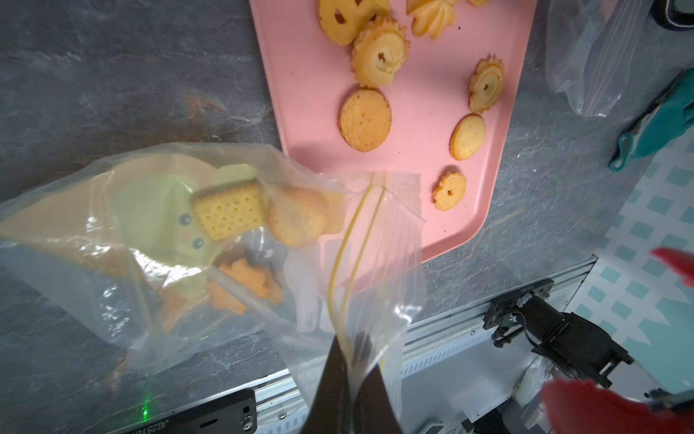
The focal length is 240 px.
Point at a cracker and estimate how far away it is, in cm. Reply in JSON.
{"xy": [230, 211], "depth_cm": 15.8}
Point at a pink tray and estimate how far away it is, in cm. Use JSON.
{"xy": [309, 74], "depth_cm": 15.5}
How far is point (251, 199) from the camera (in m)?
0.159
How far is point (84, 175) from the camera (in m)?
0.128
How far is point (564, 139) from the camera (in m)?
0.321
